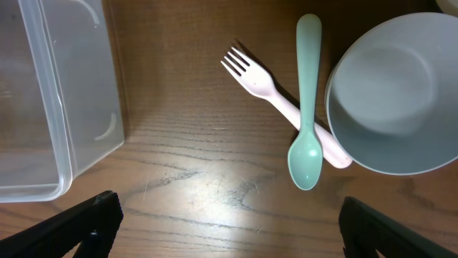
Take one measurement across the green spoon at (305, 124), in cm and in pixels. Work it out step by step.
Physical size ≈ 16.7 cm
Edges: (305, 15), (305, 189)
Apparent size = 189 − 15 = 174 px
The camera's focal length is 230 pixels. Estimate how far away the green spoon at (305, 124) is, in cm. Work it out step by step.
Distance from the camera = focal length × physical size / apparent size = 230 × 16.7 / 174 = 22.1 cm
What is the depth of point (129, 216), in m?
0.28
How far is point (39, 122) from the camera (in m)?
0.26
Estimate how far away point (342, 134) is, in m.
0.21
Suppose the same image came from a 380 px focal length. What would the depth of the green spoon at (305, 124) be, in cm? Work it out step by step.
Distance from the camera = focal length × physical size / apparent size = 380 × 16.7 / 174 = 36.5 cm
